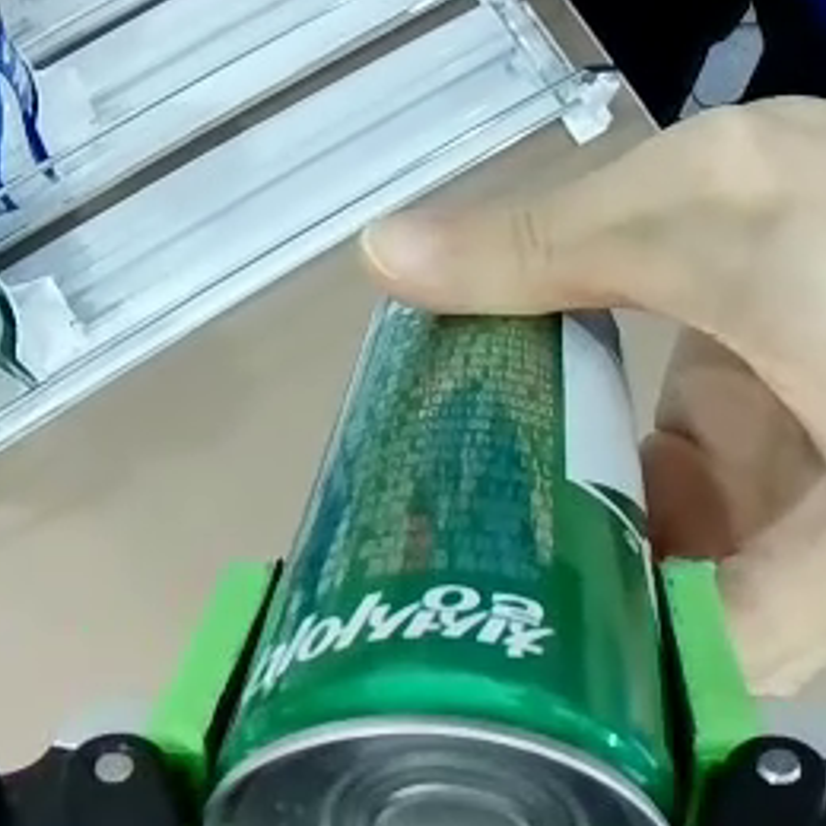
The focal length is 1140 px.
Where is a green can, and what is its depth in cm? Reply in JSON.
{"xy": [449, 776], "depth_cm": 9.7}
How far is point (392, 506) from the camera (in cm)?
12.6
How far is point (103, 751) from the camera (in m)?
0.100
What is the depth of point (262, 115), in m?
0.506
